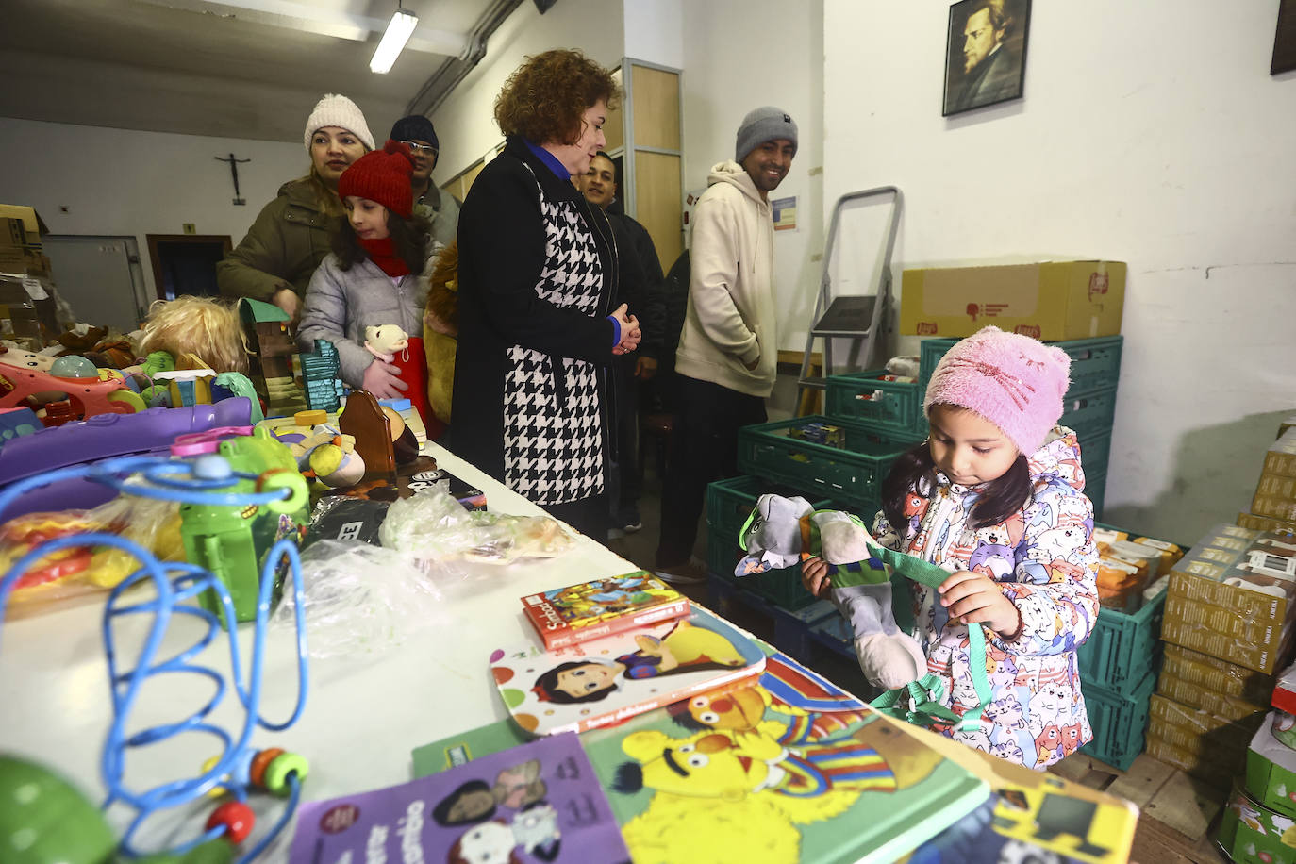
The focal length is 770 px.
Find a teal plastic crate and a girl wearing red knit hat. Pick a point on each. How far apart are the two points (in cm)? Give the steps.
Teal plastic crate: at (1081, 354), depth: about 210.2 cm
Girl wearing red knit hat: at (374, 278), depth: about 201.4 cm
Offset across the image: about 191.5 cm
Depth offset = 210.2 - 201.4 = 8.8 cm
Straight-line distance = sqrt(offset across the image^2 + depth offset^2) = sqrt(191.5^2 + 8.8^2) = 191.7 cm
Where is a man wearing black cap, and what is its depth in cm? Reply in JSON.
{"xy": [726, 326], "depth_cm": 260.3}
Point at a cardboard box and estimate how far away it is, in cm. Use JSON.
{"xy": [1016, 299], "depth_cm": 217.8}
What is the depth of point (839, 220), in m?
3.092
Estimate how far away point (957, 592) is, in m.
1.137
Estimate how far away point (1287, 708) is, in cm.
148.6
